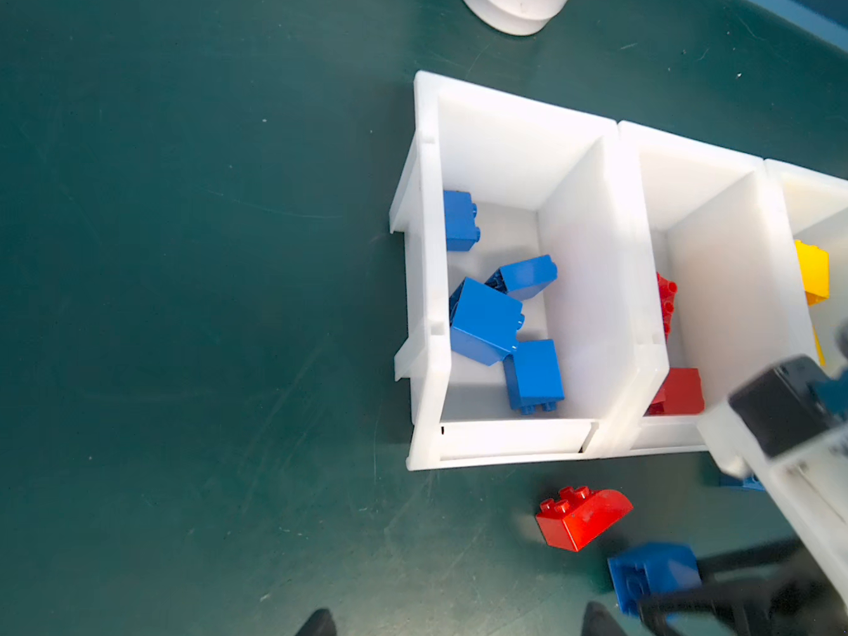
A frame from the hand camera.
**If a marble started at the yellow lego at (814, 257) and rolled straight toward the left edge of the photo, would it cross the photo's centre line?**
Yes

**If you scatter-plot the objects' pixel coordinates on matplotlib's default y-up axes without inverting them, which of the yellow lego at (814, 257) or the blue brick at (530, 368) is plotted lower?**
The yellow lego

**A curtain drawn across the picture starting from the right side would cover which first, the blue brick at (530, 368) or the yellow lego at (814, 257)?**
The yellow lego

